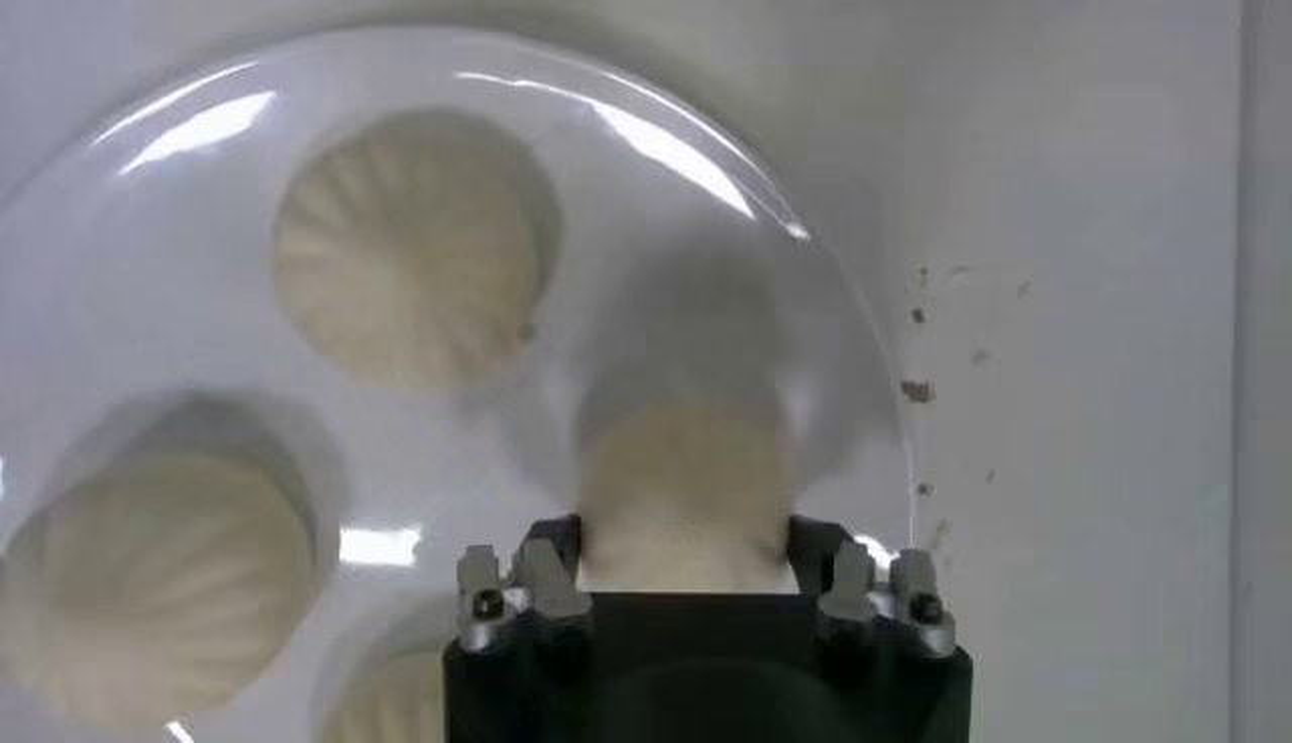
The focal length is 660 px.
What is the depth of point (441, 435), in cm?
22.9
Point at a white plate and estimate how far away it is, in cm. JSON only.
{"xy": [701, 305], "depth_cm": 23.3}
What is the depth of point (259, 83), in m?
0.197
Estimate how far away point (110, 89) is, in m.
0.215
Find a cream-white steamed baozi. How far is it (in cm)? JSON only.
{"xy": [406, 259], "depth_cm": 21.9}
